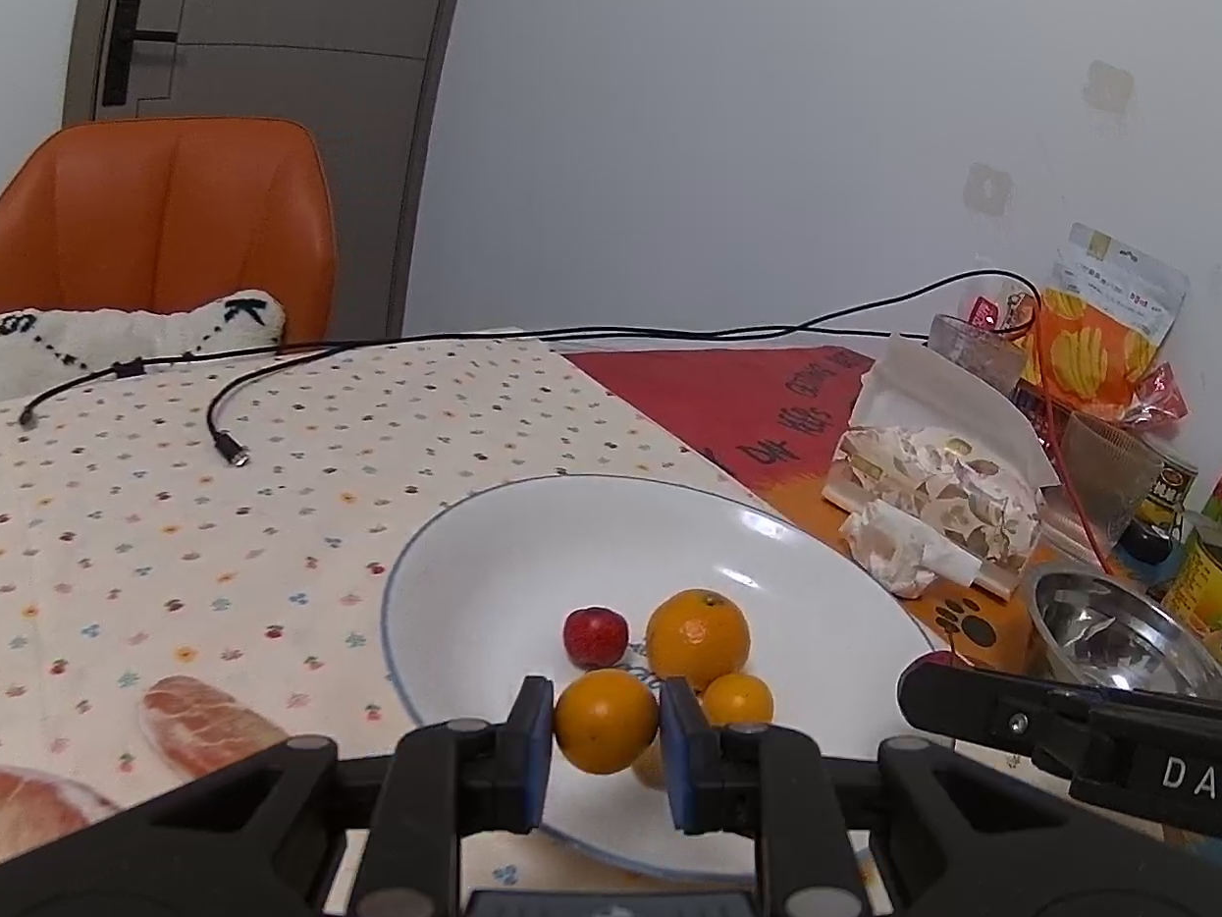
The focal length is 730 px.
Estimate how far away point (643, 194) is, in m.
1.102
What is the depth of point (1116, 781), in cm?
11.5
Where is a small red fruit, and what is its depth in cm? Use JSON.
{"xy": [595, 635], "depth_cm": 25.9}
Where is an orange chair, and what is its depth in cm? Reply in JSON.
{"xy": [156, 219], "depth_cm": 68.0}
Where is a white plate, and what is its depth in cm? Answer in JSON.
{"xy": [470, 572], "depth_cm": 27.2}
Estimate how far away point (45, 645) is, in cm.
20.9
